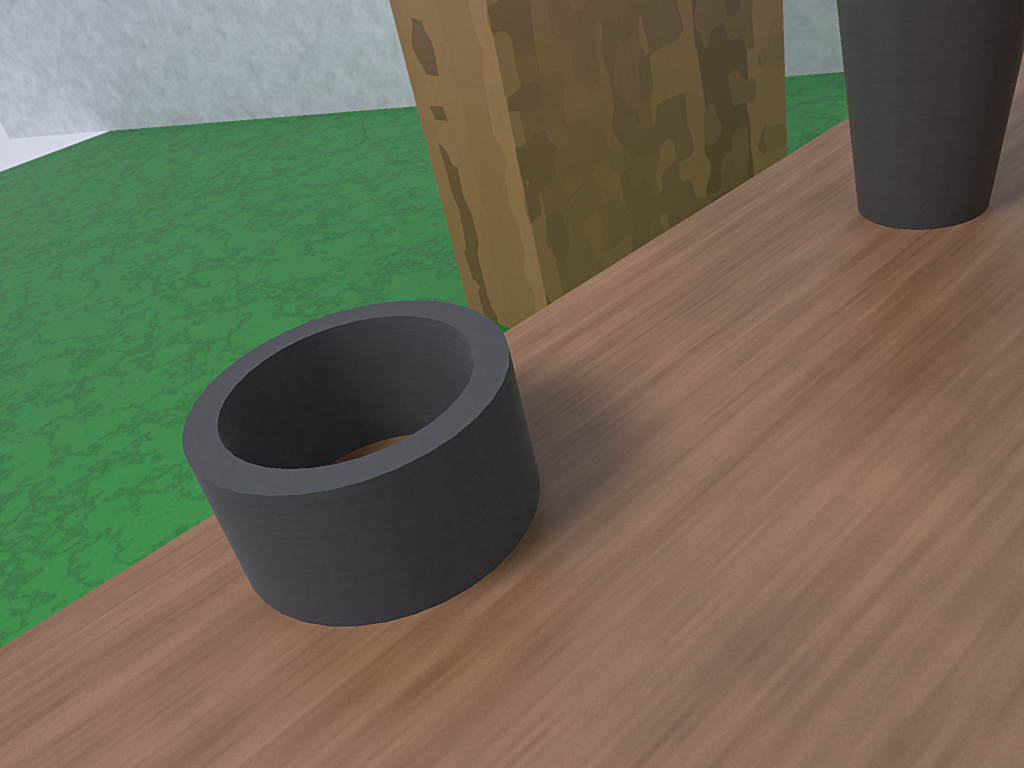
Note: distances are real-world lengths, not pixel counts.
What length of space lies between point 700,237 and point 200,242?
2491mm

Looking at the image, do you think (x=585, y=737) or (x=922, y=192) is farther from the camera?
(x=922, y=192)

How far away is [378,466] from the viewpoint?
0.218 metres

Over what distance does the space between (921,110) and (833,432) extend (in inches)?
5.65

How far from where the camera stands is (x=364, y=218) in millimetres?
2533

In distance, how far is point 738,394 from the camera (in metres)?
0.293

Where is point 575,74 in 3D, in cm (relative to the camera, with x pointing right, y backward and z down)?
(11.2, -155.1, -54.4)

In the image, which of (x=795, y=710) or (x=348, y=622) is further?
(x=348, y=622)

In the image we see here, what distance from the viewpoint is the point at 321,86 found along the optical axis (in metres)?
3.551

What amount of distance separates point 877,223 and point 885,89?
60mm

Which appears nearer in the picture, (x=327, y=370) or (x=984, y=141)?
(x=327, y=370)

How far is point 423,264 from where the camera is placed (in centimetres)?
218.7

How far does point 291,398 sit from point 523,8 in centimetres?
130.5

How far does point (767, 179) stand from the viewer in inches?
17.01

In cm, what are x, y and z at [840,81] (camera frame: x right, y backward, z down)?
(100.3, -269.0, -92.3)

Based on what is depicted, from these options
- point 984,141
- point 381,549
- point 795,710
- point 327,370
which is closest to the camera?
point 795,710

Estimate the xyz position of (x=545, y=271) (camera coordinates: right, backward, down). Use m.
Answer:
(0.063, -1.650, -0.211)

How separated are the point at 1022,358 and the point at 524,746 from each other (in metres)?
0.199

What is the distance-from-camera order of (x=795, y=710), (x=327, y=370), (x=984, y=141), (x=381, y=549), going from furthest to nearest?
(x=984, y=141) → (x=327, y=370) → (x=381, y=549) → (x=795, y=710)

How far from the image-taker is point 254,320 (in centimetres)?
211.4

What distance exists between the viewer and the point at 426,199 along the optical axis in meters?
2.560

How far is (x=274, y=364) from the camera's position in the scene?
0.919ft

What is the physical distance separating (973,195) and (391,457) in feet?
0.878
